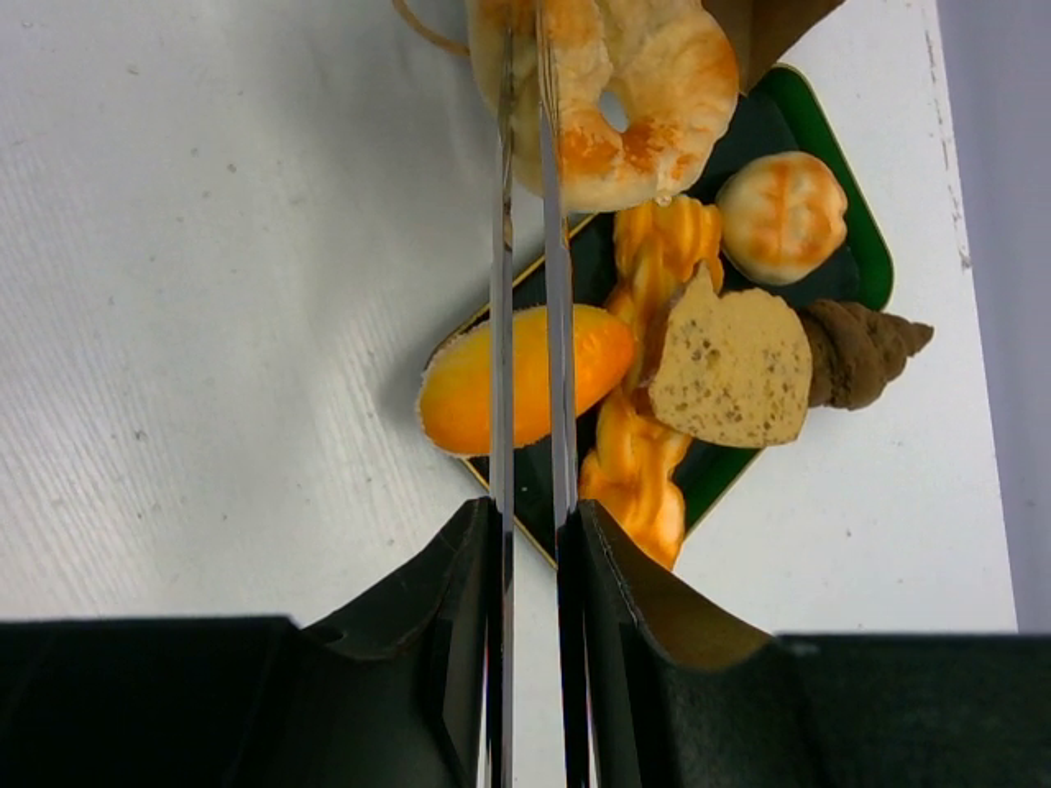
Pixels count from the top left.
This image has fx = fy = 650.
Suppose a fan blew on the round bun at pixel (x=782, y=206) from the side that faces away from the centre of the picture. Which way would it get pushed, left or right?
left
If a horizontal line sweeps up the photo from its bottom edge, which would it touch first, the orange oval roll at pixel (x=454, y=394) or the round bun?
the orange oval roll
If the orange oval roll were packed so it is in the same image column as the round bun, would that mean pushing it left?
no
